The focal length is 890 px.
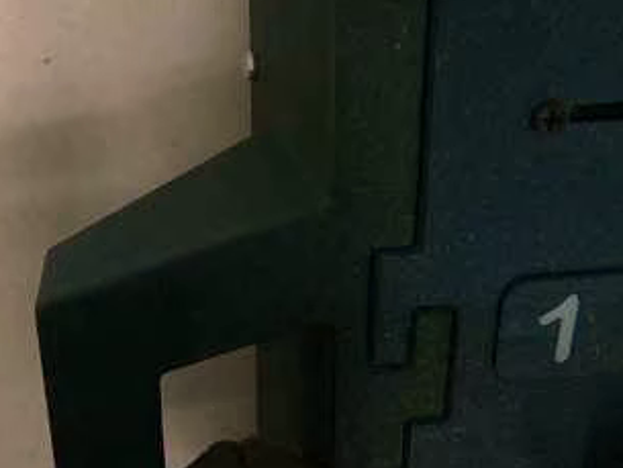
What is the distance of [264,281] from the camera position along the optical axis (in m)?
0.11

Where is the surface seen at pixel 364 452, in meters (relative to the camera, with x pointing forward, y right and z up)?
(0.122, 0.007, -0.030)

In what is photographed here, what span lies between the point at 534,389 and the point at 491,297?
1.5cm

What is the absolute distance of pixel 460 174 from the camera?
0.11 metres

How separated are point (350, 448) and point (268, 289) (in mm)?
26

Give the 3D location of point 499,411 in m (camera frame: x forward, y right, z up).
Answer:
(0.123, 0.025, -0.024)

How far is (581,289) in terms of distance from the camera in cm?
11.8

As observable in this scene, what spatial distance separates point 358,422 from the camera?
12.1 centimetres

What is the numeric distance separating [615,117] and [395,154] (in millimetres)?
26

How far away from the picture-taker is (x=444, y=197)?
0.366 ft

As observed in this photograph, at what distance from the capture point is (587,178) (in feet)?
0.37

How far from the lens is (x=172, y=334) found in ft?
0.37

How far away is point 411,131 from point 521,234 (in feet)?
0.06

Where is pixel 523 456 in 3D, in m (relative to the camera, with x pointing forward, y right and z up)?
(0.126, 0.029, -0.031)

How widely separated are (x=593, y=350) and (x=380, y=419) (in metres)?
0.03

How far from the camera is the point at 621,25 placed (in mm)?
108

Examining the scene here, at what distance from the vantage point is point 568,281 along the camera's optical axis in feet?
0.39
